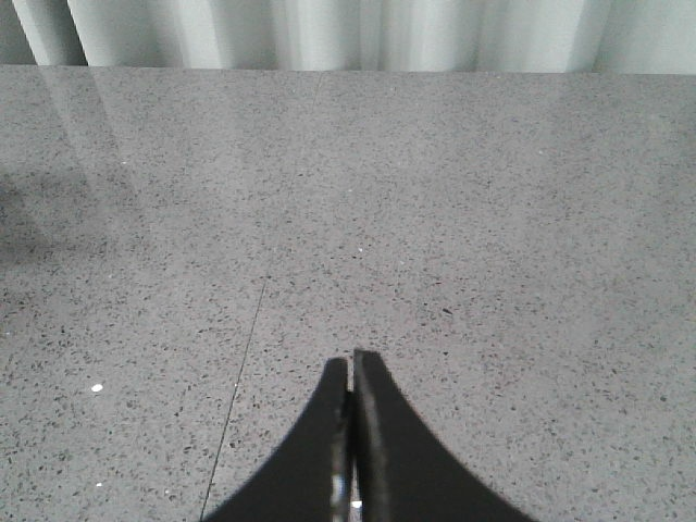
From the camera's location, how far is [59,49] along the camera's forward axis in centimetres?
64.2

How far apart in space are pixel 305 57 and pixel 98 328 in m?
0.412

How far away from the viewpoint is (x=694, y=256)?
1.249 ft

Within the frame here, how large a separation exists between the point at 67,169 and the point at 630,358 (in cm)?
46.0

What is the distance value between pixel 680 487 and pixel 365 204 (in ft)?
0.884

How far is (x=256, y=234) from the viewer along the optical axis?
1.331ft

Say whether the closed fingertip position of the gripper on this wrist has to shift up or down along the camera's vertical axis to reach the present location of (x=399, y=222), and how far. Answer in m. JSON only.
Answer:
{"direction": "up", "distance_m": 0.052}

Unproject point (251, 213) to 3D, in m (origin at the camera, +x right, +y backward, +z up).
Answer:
(-0.073, -0.424, 0.027)

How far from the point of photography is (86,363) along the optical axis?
0.320m

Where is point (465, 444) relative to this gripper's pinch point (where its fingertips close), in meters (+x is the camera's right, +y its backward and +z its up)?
(0.060, -0.163, -0.070)

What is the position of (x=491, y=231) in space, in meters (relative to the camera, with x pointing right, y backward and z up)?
(0.110, -0.404, 0.013)

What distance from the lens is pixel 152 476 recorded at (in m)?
0.269

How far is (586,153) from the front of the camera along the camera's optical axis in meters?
0.481

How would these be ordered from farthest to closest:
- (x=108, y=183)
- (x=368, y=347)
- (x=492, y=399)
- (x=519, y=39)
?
(x=519, y=39) → (x=108, y=183) → (x=368, y=347) → (x=492, y=399)

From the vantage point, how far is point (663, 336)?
1.078ft

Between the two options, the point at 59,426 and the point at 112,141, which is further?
the point at 112,141

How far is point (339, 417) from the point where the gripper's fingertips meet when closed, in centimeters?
3.0

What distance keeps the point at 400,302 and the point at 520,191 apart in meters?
0.162

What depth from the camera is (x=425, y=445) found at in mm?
78

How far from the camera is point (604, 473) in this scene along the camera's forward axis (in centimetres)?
26.7

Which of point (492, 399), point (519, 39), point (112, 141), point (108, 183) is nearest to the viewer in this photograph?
point (492, 399)

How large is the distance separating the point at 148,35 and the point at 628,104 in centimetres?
53.5

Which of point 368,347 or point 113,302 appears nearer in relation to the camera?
point 368,347

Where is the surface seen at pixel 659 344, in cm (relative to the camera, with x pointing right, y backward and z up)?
(18.9, -32.5, -5.8)

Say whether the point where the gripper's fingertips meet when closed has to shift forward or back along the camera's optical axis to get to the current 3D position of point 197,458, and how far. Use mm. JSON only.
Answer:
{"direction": "forward", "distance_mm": 160}

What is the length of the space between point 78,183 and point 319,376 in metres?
0.289

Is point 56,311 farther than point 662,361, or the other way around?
point 56,311
